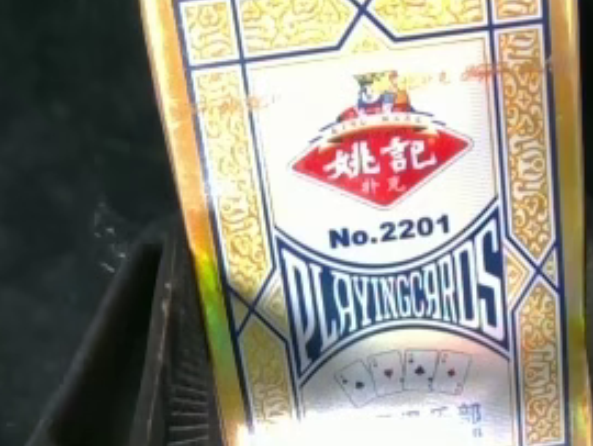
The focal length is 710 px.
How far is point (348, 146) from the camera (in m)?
0.11
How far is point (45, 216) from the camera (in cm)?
13.0
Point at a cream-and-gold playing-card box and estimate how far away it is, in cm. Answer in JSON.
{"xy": [367, 58], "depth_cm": 10.5}
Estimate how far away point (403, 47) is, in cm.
10.5
